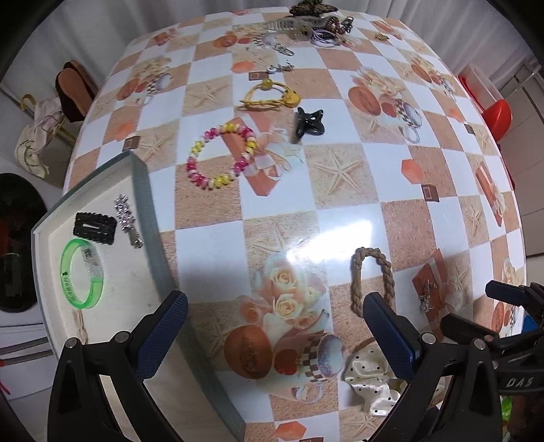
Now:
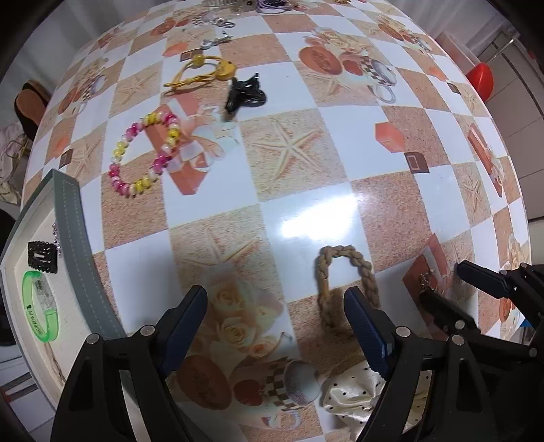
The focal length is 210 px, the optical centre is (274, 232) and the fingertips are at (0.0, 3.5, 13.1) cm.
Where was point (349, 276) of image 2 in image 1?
[374, 271]
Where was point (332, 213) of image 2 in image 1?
[366, 224]
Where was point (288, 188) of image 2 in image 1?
[337, 202]
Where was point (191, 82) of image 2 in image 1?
[264, 104]
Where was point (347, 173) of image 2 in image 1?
[379, 196]
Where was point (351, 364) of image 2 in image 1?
[370, 341]
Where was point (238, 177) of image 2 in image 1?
[302, 188]
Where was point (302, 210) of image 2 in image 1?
[346, 220]
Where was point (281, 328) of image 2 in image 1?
[322, 306]
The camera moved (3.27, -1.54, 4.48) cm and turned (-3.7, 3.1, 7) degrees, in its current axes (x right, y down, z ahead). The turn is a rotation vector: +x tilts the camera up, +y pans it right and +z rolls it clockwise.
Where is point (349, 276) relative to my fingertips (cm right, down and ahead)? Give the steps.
In image 1: (374, 271)
Lens distortion: small
With the camera's turn undone = (374, 271) rotated by (3.7, -3.1, -7) degrees = (363, 245)
Shift in y = 245 - 276 = -31 px
Pixels from centre = 245 - 232 = 13 px
Depth = (focal length · move down - pixels from centre · move ahead) / shift = (210 · (-1.54) - 13 · 4.48) / (-31) = (-323.4 - 58.24) / (-31) = -381.64 / (-31) = 12.3 cm
Right of the camera ≈ 4.6 cm
Down from the camera ≈ 2.7 cm
Offset = (right, down, depth) - fingertips = (4.6, 2.7, 12.3) - (0.0, 3.5, 13.1) = (4.6, -0.8, -0.8) cm
Between the fingers? maybe
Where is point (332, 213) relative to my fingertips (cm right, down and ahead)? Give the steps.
In image 1: (366, 224)
Lens distortion: too large to triangulate
Depth by eye ≈ 13.3 cm
Right of the camera ≈ 3.8 cm
Down from the camera ≈ -1.3 cm
Offset = (right, down, depth) - fingertips = (3.8, -1.3, 13.3) - (0.0, 3.5, 13.1) = (3.8, -4.8, 0.2) cm
Between the fingers? no
